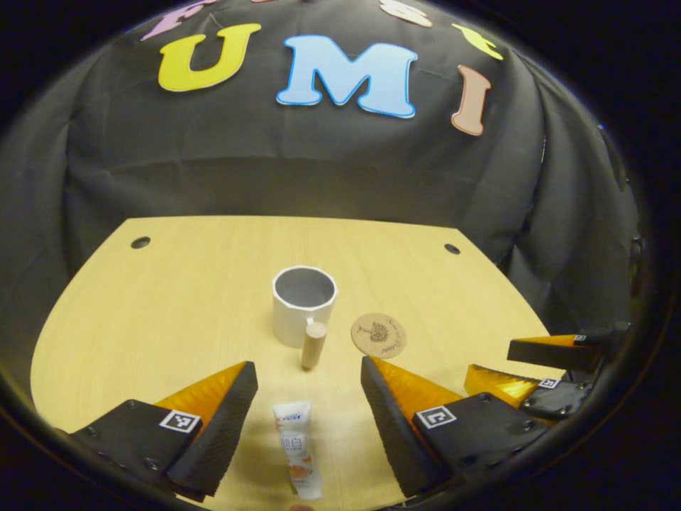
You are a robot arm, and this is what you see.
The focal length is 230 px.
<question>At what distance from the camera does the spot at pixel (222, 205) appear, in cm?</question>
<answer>55.7</answer>
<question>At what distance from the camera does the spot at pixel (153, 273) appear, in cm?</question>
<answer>33.9</answer>
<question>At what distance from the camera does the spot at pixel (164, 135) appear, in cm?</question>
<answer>38.9</answer>
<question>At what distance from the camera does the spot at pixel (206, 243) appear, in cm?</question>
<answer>45.7</answer>
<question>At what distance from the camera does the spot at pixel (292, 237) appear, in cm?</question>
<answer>54.0</answer>
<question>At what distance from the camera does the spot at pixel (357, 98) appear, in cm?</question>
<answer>44.0</answer>
